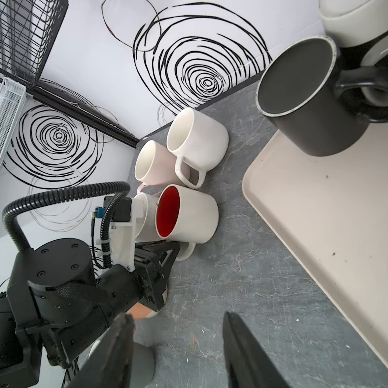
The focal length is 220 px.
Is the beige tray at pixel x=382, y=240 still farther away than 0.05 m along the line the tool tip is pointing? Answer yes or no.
Yes

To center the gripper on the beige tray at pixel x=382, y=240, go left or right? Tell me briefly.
Looks like right.

